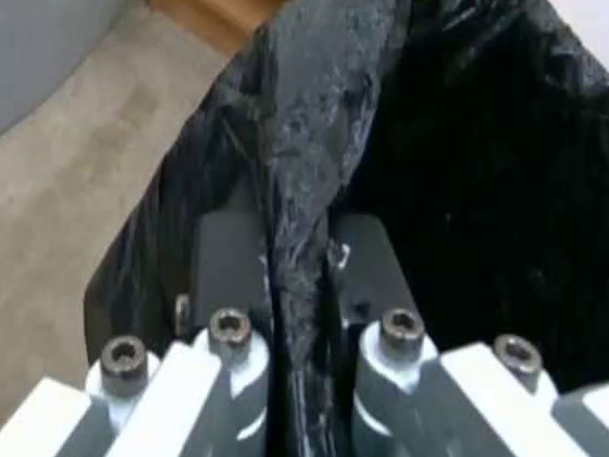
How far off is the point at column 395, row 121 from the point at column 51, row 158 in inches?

21.6

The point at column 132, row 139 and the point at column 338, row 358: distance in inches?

27.2

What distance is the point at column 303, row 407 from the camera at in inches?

3.8

